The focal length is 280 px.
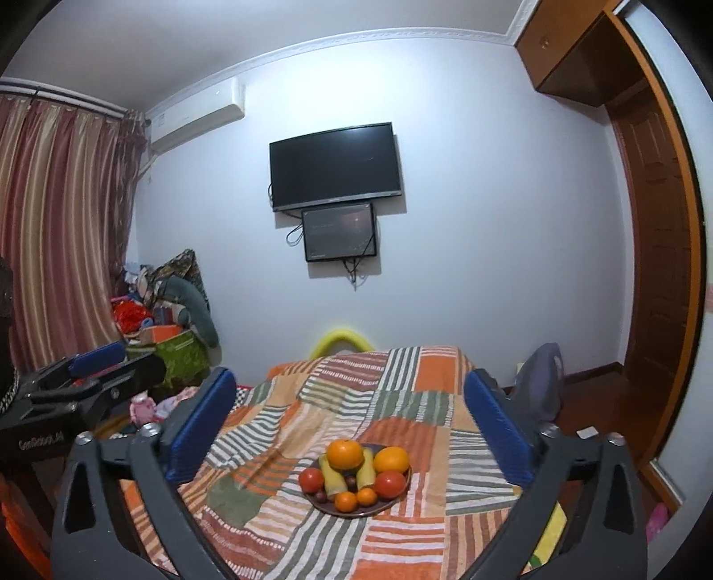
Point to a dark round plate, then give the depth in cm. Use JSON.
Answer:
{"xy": [403, 489], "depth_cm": 35.6}

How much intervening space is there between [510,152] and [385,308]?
1.23 meters

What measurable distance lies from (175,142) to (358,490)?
2.37m

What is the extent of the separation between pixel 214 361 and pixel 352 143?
1710mm

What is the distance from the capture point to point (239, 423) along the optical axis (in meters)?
0.64

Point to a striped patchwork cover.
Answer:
(402,535)

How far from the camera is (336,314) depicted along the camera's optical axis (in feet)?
5.24

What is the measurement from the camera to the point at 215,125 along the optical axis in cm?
151.9

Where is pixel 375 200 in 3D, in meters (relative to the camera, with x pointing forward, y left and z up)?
(1.454, -0.149, 0.529)

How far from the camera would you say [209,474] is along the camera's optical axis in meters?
0.43

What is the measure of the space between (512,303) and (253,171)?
1768 millimetres

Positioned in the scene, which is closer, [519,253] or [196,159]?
[519,253]

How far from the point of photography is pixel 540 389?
1.16 metres

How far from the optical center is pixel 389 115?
1.36 metres

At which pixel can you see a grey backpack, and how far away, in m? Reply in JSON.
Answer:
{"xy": [538, 383], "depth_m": 1.182}

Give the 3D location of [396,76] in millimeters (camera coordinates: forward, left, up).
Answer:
(1296, -298, 1366)

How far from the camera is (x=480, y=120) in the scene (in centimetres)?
126.6

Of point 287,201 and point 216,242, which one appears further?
point 216,242

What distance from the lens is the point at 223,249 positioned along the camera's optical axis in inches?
64.86
